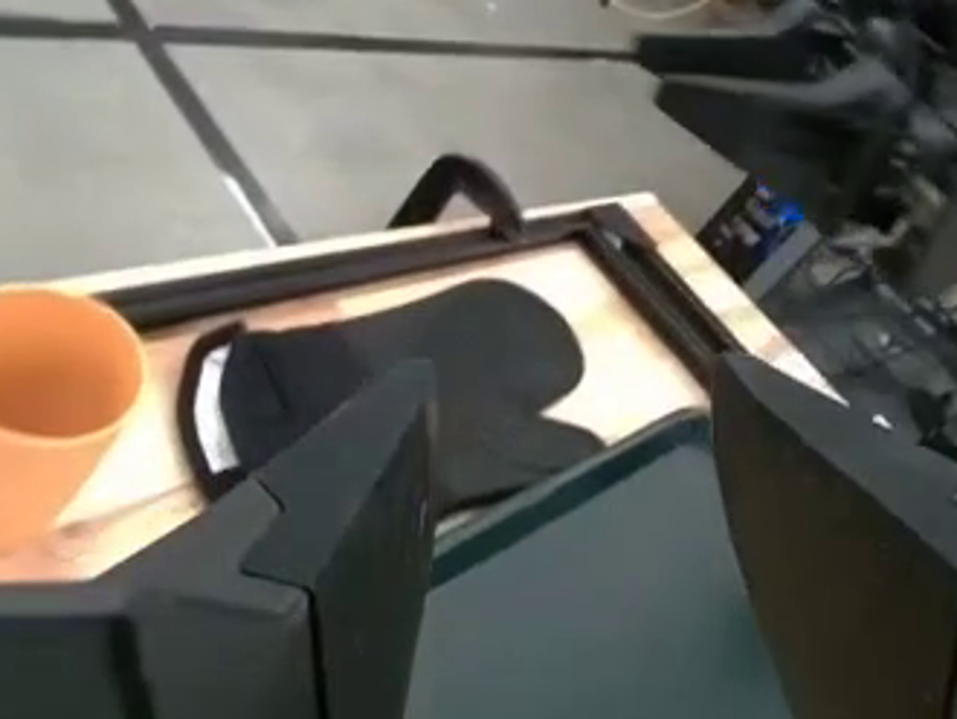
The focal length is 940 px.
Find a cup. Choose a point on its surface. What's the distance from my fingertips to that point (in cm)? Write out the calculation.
Where the fingertips would meet: pixel (575, 400), depth ~ 11.0 cm
Cup: pixel (30, 410), depth ~ 41.2 cm
Forward = object depth - fingertip depth = 41.2 - 11.0 = 30.2 cm
Right of the fingertips ~ -21.2 cm
Down from the fingertips ~ 5.7 cm
Distance = sqrt(forward**2 + right**2 + down**2) = sqrt(30.2**2 + (-21.2)**2 + 5.7**2) = 37.3 cm
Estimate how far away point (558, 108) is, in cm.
331.9
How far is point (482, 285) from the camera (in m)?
0.721
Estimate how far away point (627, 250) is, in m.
0.894
